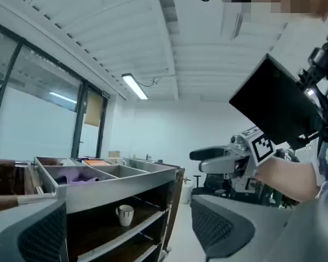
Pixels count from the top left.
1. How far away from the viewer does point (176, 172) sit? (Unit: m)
0.89 m
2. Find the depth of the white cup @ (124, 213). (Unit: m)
0.52 m
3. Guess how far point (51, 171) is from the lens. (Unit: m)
0.33 m
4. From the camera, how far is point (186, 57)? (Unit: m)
2.26 m
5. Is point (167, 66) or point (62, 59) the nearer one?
point (62, 59)
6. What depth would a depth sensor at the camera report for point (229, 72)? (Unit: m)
2.58 m
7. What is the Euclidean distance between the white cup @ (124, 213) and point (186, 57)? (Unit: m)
2.59 m
